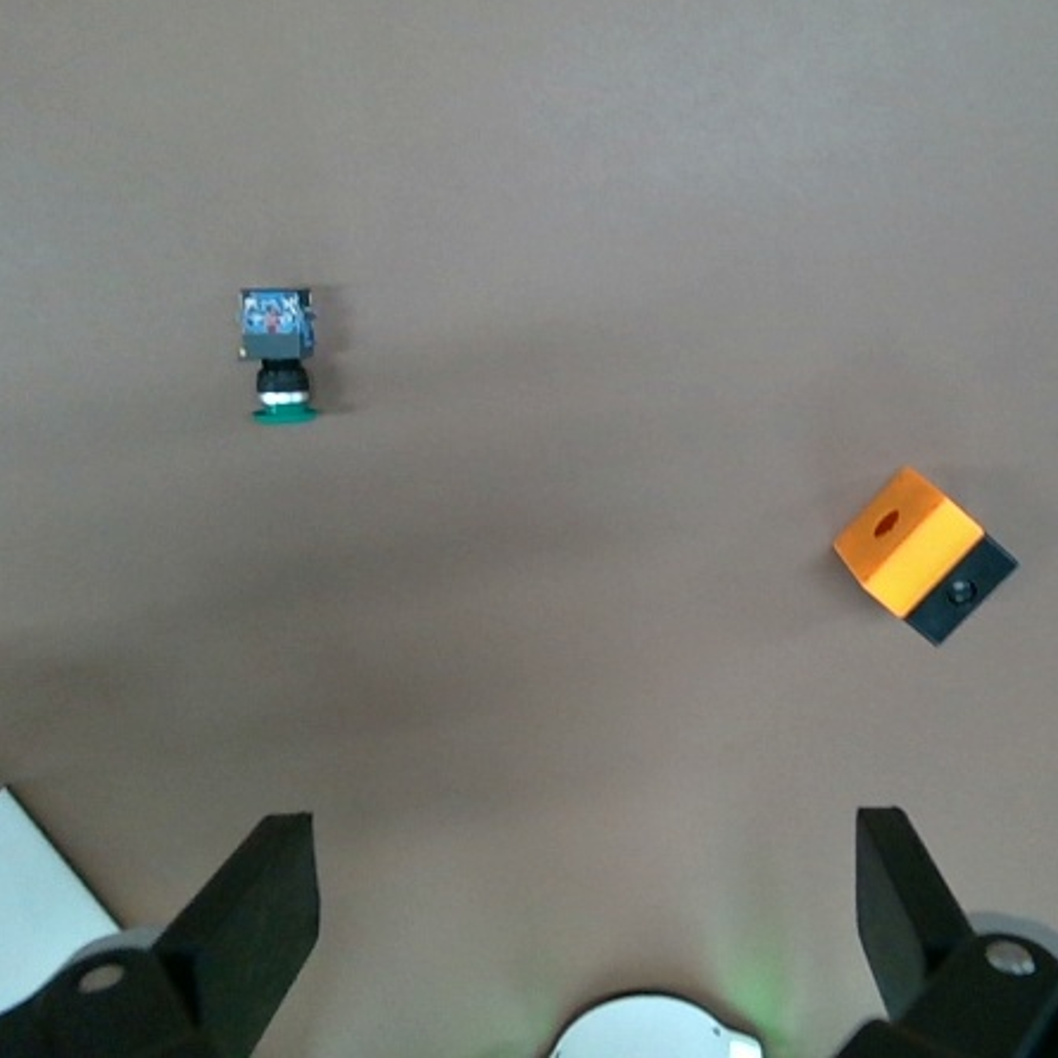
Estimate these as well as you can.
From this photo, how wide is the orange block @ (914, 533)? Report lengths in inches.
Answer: The orange block @ (914, 533) measures 2.8 in across.
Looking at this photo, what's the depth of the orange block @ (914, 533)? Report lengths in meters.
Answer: Relative to the camera, the orange block @ (914, 533) sits at a depth of 0.539 m.
